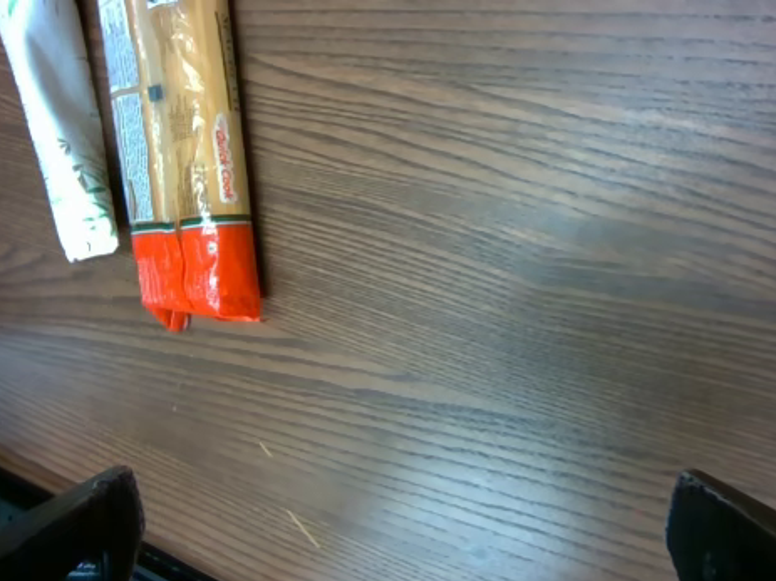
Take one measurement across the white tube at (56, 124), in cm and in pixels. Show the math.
Physical span ≈ 4.2 cm
Endpoints: (31, 132), (98, 112)
Span in the image = √((98 - 31)² + (132 - 112)²) = 70 px
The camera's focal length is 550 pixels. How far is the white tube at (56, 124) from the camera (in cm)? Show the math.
Depth = focal length · physical span / span in the image = 550 · 4.2 / 70 = 33.0 cm
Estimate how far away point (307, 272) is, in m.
0.333
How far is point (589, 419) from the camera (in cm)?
28.7
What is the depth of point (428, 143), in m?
0.294
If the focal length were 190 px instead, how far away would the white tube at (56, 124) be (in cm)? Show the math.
Depth = focal length · physical span / span in the image = 190 · 4.2 / 70 = 11.4 cm
